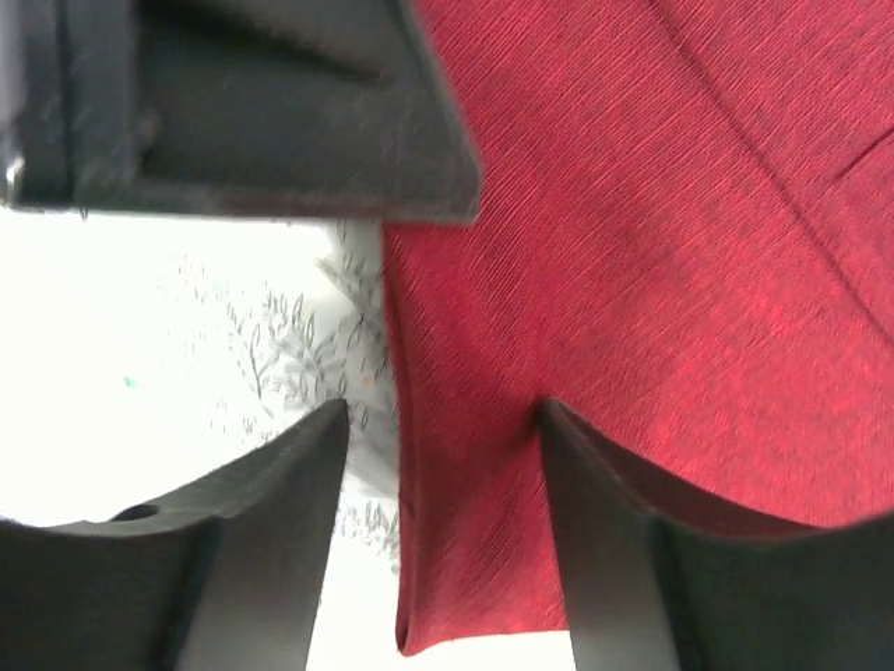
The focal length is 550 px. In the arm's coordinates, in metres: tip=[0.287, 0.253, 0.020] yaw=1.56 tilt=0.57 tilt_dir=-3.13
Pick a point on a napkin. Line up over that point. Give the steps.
Napkin: pixel (657, 252)
Where the gripper would land: (442, 412)
Error right in the image ≈ 0.054 m
Error up in the image ≈ 0.044 m
Image right, in the arm's axes = (cos(yaw), sin(yaw)) = (cos(1.56), sin(1.56)) = (0.011, 1.000)
Image up, in the arm's axes = (-sin(yaw), cos(yaw)) = (-1.000, 0.011)
Move = error right * image right + error up * image up = 0.054 * (0.011, 1.000) + 0.044 * (-1.000, 0.011) = (-0.043, 0.054) m
New position = tip + move = (0.287, 0.253) + (-0.043, 0.054) = (0.244, 0.307) m
Length of the move = sqrt((-0.043)^2 + 0.054^2) = 0.069 m
Already lined up (within 0.02 m)? 0.069 >= 0.02, so no
